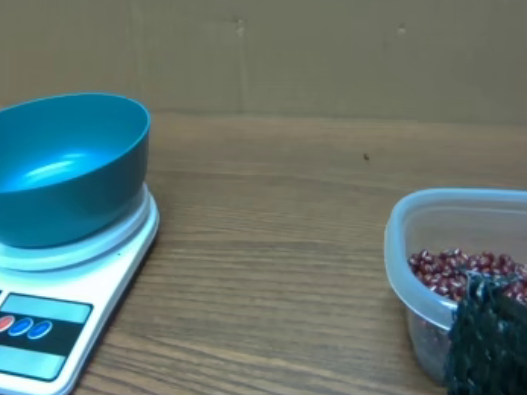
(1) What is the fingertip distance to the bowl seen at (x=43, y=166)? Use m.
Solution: 0.397 metres, roughly.
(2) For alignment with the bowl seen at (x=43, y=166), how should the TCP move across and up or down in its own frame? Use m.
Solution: Move the gripper 0.166 metres left and 0.152 metres down.
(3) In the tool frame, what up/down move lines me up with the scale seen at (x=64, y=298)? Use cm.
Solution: You'd move 17.5 centimetres down.
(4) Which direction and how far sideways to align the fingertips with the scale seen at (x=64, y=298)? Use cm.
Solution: That's 10.7 centimetres left.
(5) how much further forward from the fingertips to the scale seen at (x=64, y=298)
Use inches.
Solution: Estimated 7.3 inches.
